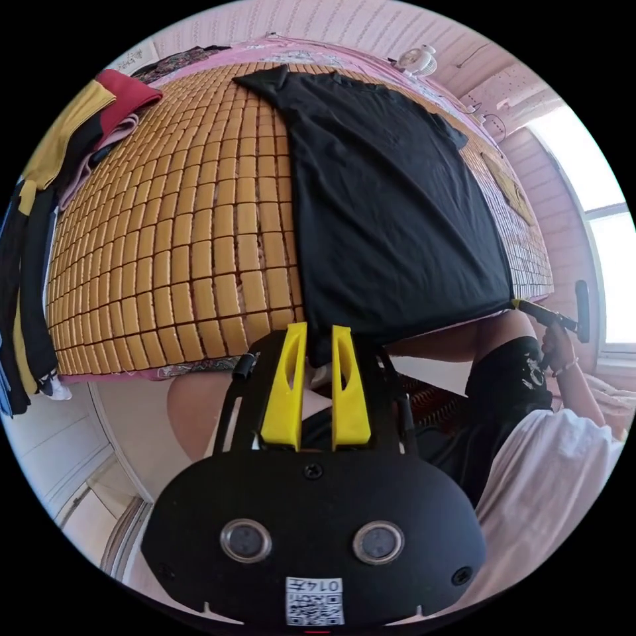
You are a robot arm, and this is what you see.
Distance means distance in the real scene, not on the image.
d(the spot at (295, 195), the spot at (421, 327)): 25.5cm
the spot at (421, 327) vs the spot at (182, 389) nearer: the spot at (182, 389)
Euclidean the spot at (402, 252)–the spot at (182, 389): 35.8cm
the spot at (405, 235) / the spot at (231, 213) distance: 23.4cm
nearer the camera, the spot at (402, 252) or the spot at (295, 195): the spot at (295, 195)
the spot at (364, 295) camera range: 22.3cm
